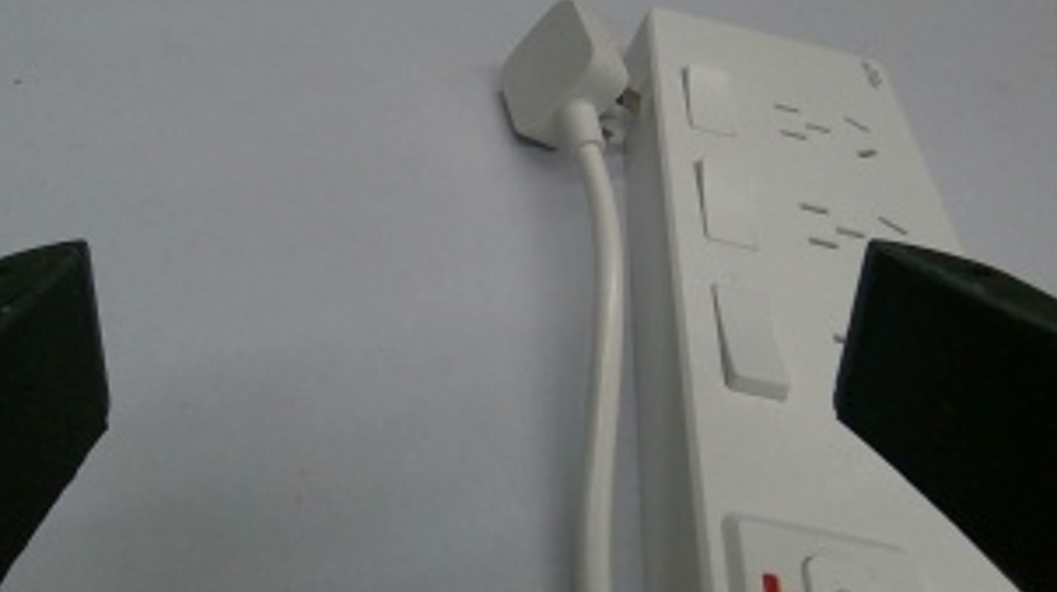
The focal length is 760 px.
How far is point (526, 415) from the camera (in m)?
0.18
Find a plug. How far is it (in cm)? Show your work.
Pixel: (565, 68)
Opposite edges: (526, 135), (600, 24)
Apparent size = √((600 − 526)² + (135 − 24)²) = 133 px
Real size ≈ 3.9 cm
Distance = focal length × real size / apparent size = 760 × 3.9 / 133 = 22.3 cm
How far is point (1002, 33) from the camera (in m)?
0.34
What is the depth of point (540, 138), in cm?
23.5
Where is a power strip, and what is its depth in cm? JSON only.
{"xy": [820, 579], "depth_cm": 13.9}
